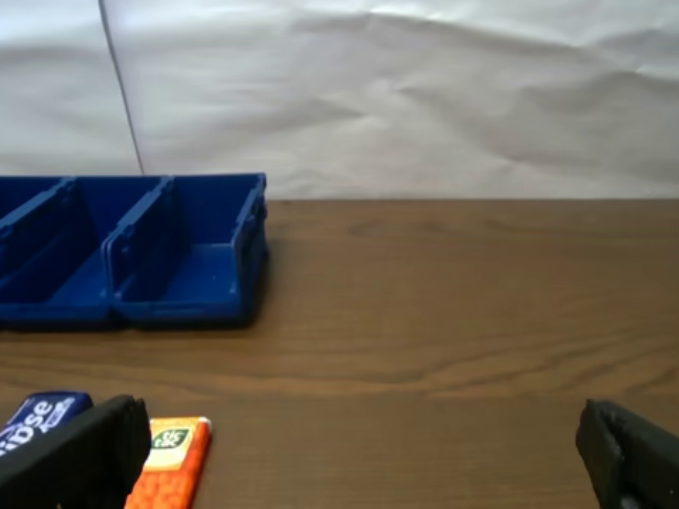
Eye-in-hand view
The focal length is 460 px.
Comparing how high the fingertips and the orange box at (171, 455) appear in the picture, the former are higher.
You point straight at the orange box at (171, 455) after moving 11 cm left and 15 cm down.
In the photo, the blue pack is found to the left of the gripper.
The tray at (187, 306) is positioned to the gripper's left.
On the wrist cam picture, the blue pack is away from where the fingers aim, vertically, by 14 cm down.
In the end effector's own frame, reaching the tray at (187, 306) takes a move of 15 cm left, 13 cm down and 23 cm forward.
